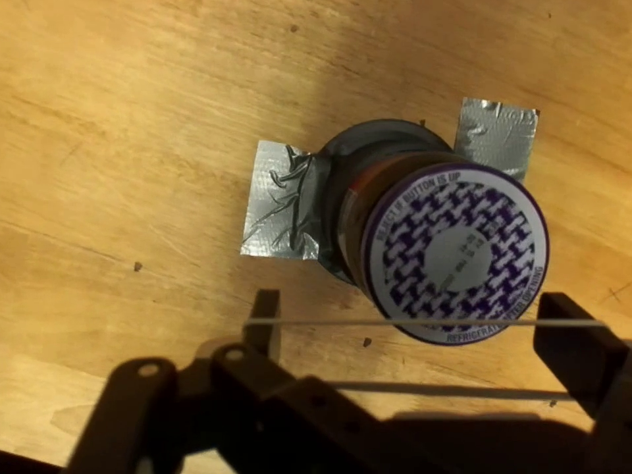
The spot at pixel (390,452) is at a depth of 7.6 cm.
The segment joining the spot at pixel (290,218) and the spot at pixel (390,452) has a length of 22.6 cm.
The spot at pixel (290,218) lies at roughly 29.6 cm from the camera.
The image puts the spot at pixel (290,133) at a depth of 28.8 cm.
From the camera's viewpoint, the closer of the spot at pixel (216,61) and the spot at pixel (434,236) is the spot at pixel (434,236).
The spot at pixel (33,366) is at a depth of 30.5 cm.
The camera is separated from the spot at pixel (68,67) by 27.4 cm.
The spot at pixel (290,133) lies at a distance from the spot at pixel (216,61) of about 5.8 cm.
